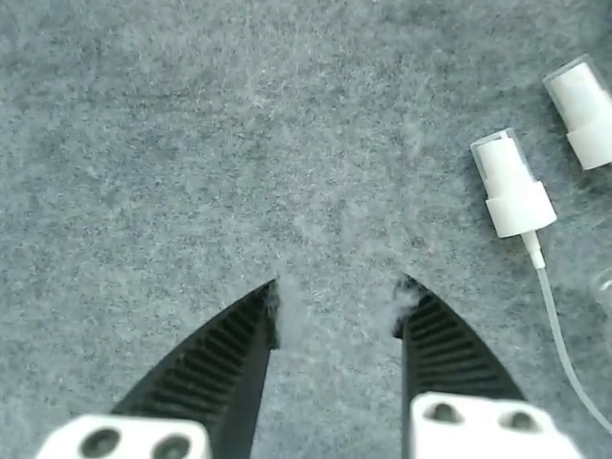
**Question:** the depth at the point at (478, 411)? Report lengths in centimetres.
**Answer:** around 7.8cm

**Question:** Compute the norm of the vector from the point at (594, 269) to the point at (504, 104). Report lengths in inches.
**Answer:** around 3.1in

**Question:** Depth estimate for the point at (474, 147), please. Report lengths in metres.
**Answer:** around 0.182m

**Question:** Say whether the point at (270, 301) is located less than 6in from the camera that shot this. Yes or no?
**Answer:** yes

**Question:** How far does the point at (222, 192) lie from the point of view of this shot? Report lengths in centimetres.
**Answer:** around 20.2cm

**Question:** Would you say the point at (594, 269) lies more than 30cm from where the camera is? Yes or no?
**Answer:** no

